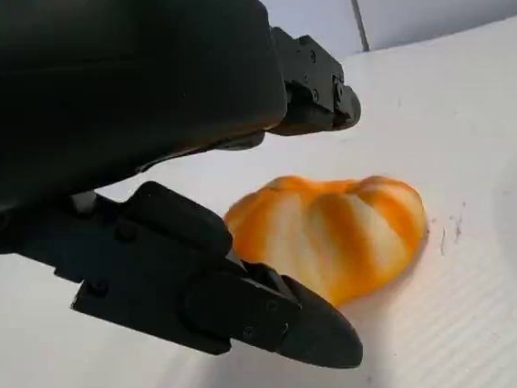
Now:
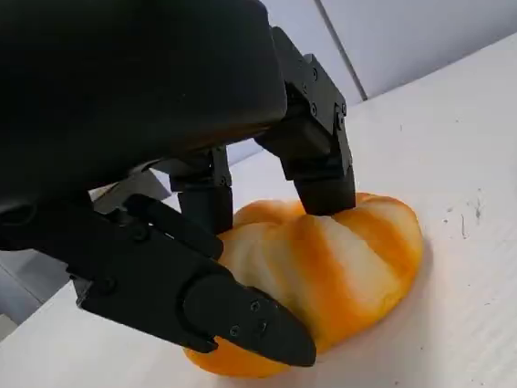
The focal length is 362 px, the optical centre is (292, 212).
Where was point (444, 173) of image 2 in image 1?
[434, 174]
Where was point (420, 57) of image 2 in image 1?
[430, 17]
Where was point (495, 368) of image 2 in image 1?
[449, 384]
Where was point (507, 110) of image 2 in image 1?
[504, 115]
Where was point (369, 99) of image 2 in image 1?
[371, 51]
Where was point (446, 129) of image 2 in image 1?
[443, 118]
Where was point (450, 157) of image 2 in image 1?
[443, 156]
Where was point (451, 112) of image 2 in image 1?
[451, 99]
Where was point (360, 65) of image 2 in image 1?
[367, 14]
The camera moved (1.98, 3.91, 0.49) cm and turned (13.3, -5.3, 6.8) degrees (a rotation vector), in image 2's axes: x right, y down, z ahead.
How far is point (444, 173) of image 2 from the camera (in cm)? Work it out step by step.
Match in image 1: (434, 174)
Lens distortion: small
With the camera's turn undone = (434, 174) rotated by (-13.3, 5.3, -6.8) degrees = (473, 239)
Disparity in y = 239 − 173 = 66 px
Pixels from centre = 239 − 212 = 27 px
Depth = (focal length × move down − pixels from centre × move ahead) ÷ disparity = (362 × 3.91 − 27 × 0.49) ÷ 66 = (1415.42 − 13.23) ÷ 66 = 1402.19 ÷ 66 = 21.2 cm
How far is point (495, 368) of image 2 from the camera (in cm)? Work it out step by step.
Match in image 1: (449, 384)
Lens distortion: small
With the camera's turn undone = (449, 384) rotated by (-13.3, 5.3, -6.8) degrees = (549, 488)
Disparity in y = 488 − 368 = 120 px
Pixels from centre = 488 − 212 = 276 px
Depth = (focal length × move down − pixels from centre × move ahead) ÷ disparity = (362 × 3.91 − 276 × 0.49) ÷ 120 = (1415.42 − 135.24) ÷ 120 = 1280.18 ÷ 120 = 10.7 cm
